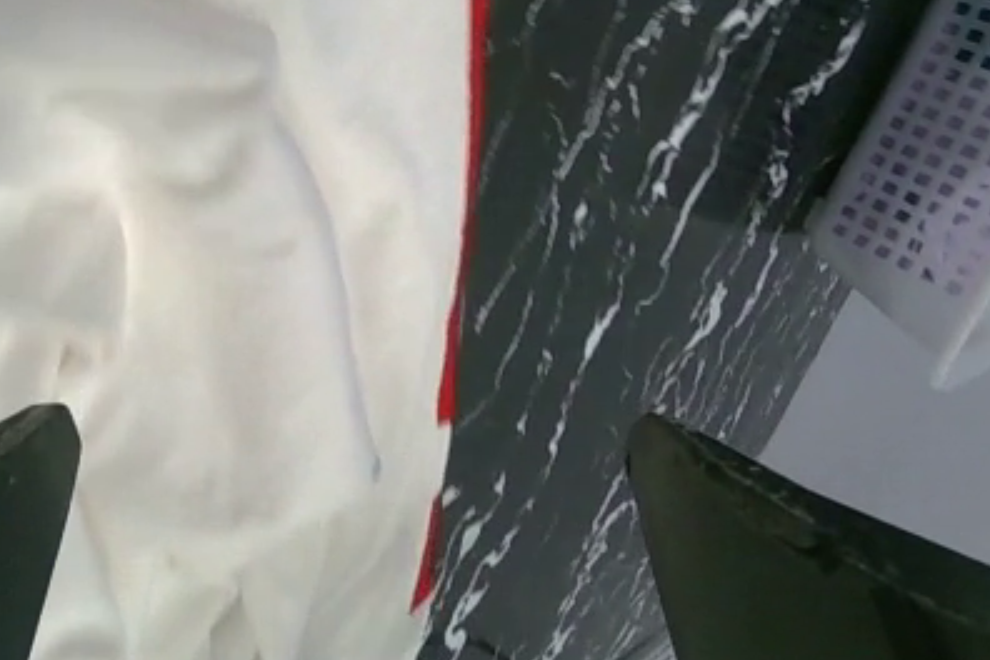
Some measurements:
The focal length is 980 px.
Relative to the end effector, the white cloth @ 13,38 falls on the left.
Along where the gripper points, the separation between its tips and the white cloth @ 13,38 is 5 centimetres.
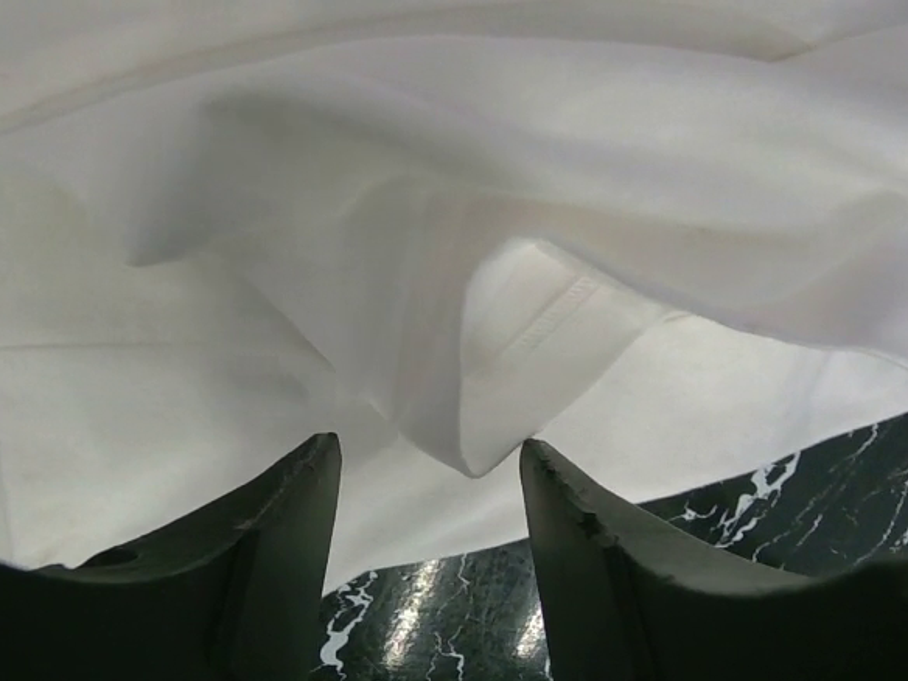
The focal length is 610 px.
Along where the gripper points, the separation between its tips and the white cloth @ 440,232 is 3 centimetres.
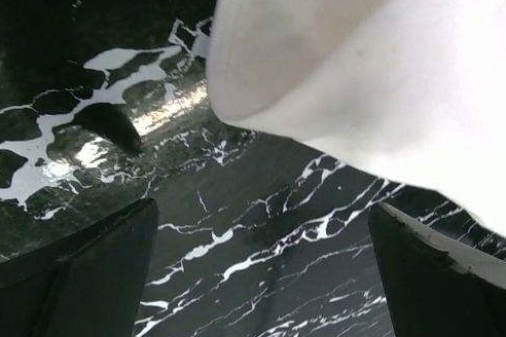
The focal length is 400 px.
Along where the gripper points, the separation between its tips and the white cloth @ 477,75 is 7 centimetres.
